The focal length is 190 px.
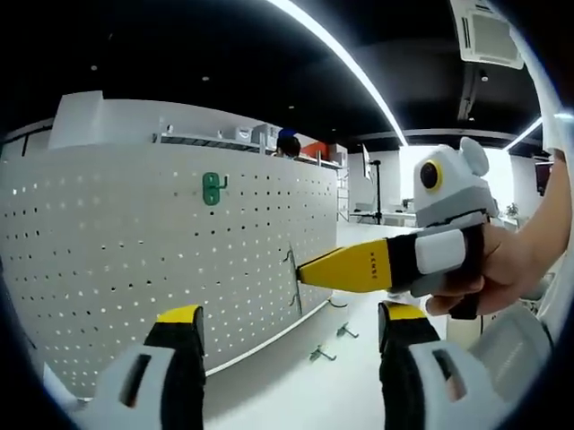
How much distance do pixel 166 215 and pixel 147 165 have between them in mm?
66

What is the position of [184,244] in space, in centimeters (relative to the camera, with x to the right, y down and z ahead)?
(-13.5, 3.2, 21.6)

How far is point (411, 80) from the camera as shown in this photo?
6.463 ft

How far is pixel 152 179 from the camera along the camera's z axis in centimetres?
17.7

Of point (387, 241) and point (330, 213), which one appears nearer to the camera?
point (387, 241)

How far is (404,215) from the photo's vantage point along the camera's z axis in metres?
2.942

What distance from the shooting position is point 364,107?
3.121 metres

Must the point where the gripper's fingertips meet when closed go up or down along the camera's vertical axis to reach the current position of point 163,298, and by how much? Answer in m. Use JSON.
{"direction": "down", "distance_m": 0.053}

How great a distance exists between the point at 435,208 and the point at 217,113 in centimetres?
328.0

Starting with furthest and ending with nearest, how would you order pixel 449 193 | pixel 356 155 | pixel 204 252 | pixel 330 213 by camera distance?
pixel 356 155, pixel 330 213, pixel 204 252, pixel 449 193

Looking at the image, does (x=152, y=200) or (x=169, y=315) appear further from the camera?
(x=152, y=200)

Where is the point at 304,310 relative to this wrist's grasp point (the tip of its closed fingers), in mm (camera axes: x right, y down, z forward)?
(39, 175, 305)

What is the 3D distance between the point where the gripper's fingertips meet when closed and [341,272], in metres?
0.048

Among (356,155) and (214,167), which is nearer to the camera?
(214,167)

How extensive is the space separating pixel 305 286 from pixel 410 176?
212.31 inches

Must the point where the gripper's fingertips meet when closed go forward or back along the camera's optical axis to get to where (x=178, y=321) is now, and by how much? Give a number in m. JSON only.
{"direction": "back", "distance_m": 0.049}

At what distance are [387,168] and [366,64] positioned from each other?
340.5 centimetres

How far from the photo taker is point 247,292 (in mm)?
296

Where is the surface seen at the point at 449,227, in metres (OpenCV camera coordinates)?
(0.093, 0.005, 0.081)

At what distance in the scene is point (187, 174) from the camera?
0.211 m

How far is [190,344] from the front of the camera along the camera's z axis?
0.061 m

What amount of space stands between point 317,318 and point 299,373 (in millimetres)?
186

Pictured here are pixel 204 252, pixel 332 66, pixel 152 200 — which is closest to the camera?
pixel 152 200

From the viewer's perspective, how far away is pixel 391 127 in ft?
12.599

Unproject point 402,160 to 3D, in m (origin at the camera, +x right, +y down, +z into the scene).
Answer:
(3.212, -1.663, 4.537)

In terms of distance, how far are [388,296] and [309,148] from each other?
4355 mm

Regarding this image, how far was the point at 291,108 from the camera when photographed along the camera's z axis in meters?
3.159
